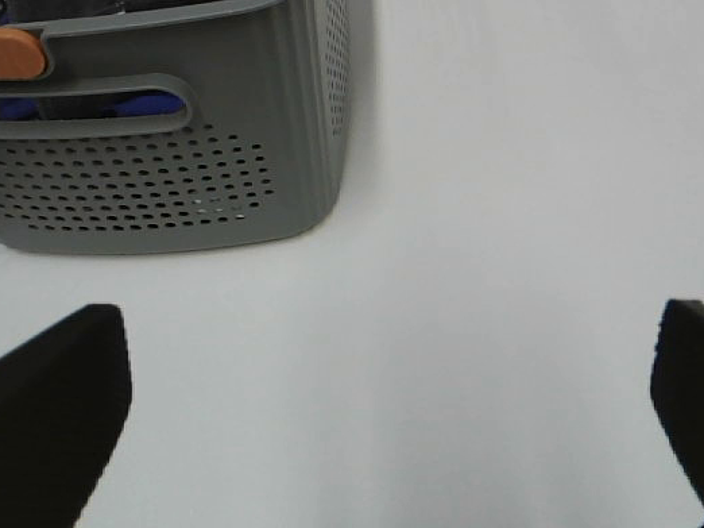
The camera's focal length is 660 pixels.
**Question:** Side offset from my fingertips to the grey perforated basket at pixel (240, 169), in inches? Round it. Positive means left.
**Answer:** 3

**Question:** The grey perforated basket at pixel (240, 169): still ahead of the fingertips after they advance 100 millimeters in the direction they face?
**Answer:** Yes.

